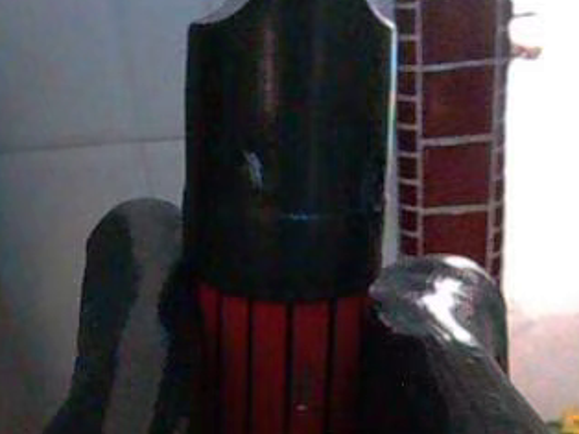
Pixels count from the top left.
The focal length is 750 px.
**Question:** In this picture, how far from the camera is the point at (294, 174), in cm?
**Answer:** The depth is 7.8 cm.

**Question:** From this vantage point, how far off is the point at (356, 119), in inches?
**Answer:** The depth is 3.0 in.

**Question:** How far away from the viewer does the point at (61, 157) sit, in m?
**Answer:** 0.534 m or so.

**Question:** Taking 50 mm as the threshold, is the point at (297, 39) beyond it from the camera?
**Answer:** Yes.

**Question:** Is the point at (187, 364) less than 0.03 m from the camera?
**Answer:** No.

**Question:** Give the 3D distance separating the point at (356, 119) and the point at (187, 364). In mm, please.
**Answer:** That's roughly 29 mm.

